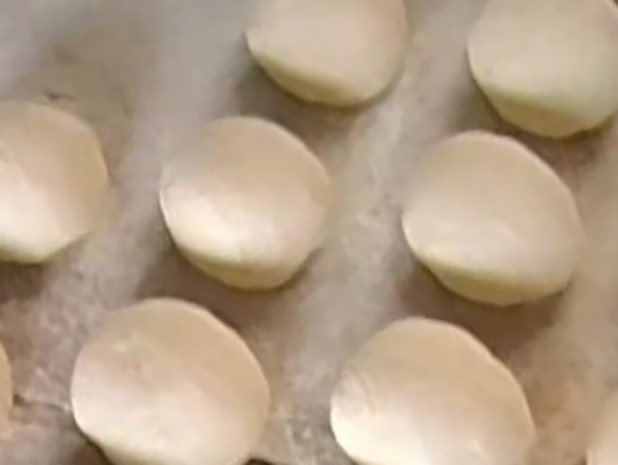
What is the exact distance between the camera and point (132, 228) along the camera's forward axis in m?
0.470

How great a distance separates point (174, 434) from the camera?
0.394 meters

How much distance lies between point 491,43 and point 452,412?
0.168 meters

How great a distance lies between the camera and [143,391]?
0.397 meters

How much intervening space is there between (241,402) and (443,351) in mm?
70

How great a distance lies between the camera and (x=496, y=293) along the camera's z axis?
44.1 centimetres

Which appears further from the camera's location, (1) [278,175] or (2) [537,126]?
(2) [537,126]

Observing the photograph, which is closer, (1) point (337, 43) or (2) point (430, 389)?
(2) point (430, 389)

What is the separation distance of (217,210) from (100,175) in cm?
6.4

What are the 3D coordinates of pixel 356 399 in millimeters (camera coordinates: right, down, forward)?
(16, 56, 404)

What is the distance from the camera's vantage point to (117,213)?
18.67 inches

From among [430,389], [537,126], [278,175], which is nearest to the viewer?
[430,389]

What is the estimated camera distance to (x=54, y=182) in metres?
0.448

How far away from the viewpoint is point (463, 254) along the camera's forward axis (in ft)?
1.448

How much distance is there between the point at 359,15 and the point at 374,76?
25mm

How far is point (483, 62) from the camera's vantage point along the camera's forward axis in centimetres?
49.2

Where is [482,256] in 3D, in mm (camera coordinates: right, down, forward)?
(62, 9, 439)

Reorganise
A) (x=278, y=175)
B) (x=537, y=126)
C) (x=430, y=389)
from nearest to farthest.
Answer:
(x=430, y=389) < (x=278, y=175) < (x=537, y=126)

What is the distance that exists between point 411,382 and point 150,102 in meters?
0.177

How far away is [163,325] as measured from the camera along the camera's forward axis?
16.36 inches

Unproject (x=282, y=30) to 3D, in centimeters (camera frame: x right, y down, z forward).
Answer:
(-1.1, -8.1, 49.1)

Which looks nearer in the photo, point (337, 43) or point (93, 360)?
point (93, 360)
